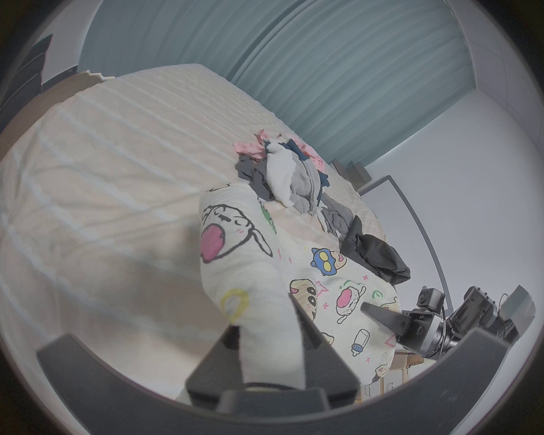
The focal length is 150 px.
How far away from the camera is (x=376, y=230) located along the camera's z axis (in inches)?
38.18

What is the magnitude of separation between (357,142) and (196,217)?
5.795 ft

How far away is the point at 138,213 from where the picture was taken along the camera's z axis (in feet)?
0.545

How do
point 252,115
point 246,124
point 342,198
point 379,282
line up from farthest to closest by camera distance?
point 342,198, point 252,115, point 246,124, point 379,282

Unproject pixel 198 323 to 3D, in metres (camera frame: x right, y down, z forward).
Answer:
(-0.097, 0.140, 0.156)

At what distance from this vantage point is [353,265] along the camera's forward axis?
23.7 centimetres

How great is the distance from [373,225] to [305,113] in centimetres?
110.3

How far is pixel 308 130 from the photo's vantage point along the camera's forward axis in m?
1.254

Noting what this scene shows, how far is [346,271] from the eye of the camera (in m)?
0.229

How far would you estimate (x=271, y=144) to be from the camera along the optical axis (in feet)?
1.252

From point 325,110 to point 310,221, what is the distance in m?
1.184

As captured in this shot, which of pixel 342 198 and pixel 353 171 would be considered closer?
pixel 342 198

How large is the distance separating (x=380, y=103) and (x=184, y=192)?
172.2 cm

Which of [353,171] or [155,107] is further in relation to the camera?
[353,171]

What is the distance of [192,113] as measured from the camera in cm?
35.1

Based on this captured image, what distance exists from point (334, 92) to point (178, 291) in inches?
60.12

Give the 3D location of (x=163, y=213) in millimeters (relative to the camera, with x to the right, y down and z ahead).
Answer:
(-165, -6, 192)

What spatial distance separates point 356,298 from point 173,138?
1.564ft

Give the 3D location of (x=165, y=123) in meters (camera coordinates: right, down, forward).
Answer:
(-0.257, -0.229, 0.270)

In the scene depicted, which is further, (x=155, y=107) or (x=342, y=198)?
(x=342, y=198)

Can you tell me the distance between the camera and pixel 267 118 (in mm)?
781

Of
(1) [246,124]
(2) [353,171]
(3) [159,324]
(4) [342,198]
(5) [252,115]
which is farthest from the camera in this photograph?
(2) [353,171]

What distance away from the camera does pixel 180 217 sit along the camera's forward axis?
0.682 feet
